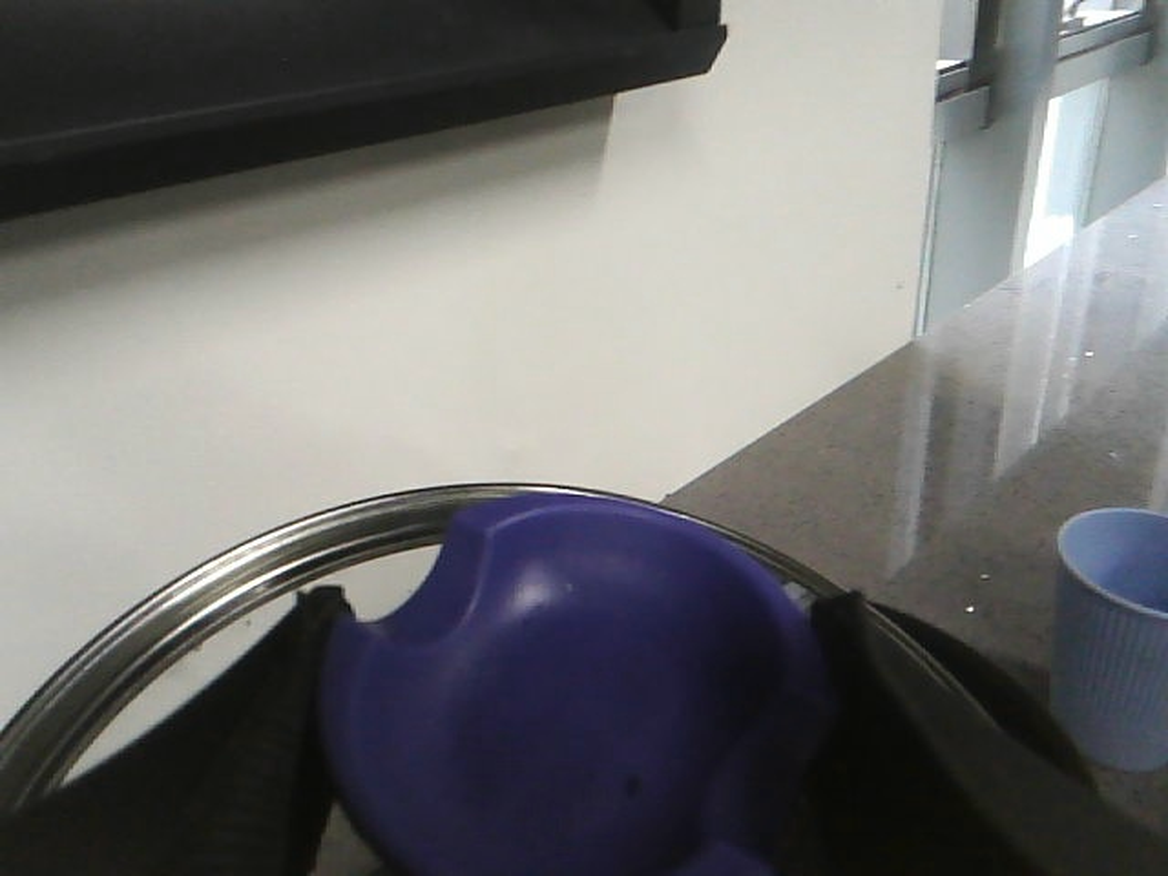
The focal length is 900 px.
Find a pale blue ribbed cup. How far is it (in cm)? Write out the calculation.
Pixel: (1108, 661)
Opposite edges: (1109, 508), (1109, 765)
Apparent span = 765 - 508 = 257 px
True span ≈ 12.2 cm
Distance = focal length * true span / apparent span = 900 * 12.2 / 257 = 42.7 cm
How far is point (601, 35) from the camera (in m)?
0.401
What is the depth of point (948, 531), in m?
0.608
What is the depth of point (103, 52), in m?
0.272
